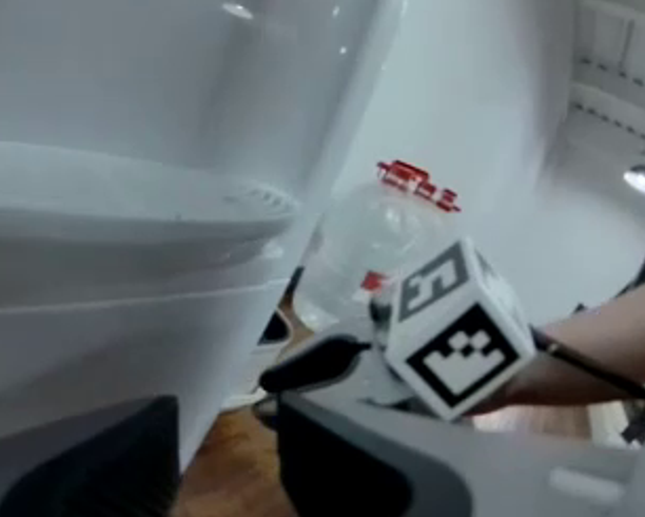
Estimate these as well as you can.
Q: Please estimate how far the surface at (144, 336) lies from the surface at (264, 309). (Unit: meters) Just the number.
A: 0.094
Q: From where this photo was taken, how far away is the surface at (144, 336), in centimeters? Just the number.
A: 14.5
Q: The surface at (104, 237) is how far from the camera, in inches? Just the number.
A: 3.1
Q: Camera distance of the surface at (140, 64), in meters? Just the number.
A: 0.100
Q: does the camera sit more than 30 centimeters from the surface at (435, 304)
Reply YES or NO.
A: NO
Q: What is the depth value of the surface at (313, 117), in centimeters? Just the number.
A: 17.6
